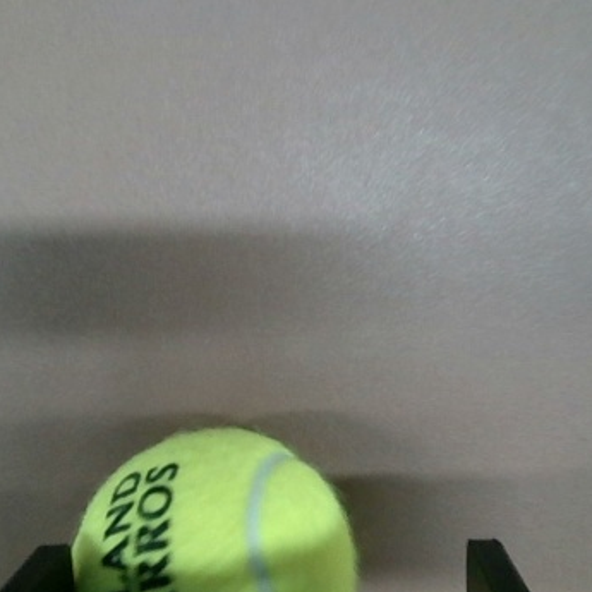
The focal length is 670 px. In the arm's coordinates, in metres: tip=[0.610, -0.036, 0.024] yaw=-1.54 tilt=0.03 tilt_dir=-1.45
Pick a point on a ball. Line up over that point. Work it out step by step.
Ball: at (215, 560)
Where the gripper would land: (272, 560)
Gap right in the picture ≈ -0.011 m
Gap up in the picture ≈ 0.014 m
Picture right, in the arm's axes = (cos(yaw), sin(yaw)) = (cos(-1.54), sin(-1.54)) = (0.031, -1.000)
Picture up, in the arm's axes = (-sin(yaw), cos(yaw)) = (1.000, 0.031)
Move = gap right × picture right + gap up × picture up = -0.011 × (0.031, -1.000) + 0.014 × (1.000, 0.031) = (0.014, 0.011) m
Target = tip + move = (0.610, -0.036) + (0.014, 0.011) = (0.624, -0.025) m
Length of the move = √(0.014² + 0.011²) = 0.018 m
Lined up before the move (within 0.02 m)? 0.018 < 0.02, so yes
